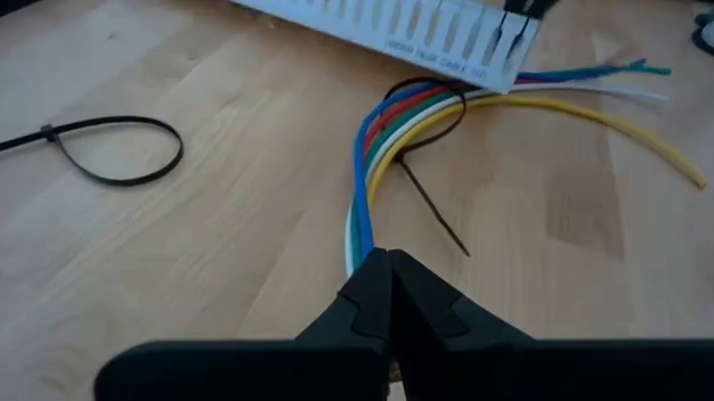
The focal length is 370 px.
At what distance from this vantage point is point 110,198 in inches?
7.44

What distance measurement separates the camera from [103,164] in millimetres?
204

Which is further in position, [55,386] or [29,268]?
[29,268]

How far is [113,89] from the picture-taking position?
0.246 meters

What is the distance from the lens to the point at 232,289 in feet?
0.537

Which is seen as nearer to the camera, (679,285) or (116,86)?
(679,285)

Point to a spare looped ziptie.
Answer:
(99, 148)

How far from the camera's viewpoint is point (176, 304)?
0.157m

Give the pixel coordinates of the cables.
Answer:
(367, 188)

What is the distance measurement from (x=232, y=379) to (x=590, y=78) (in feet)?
1.207

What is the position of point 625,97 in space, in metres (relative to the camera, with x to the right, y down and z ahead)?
(0.225, -0.086, 0.305)

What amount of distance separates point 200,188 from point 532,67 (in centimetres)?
28.8

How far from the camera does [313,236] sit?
18.7 cm

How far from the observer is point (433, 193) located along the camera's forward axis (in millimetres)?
214

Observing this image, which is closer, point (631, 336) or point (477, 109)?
point (631, 336)

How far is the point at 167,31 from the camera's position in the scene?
0.980 feet

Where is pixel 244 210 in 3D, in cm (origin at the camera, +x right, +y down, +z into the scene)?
(-5.9, 0.5, 19.3)

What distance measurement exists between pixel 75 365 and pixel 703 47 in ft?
1.850

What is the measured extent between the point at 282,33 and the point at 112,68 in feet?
0.433
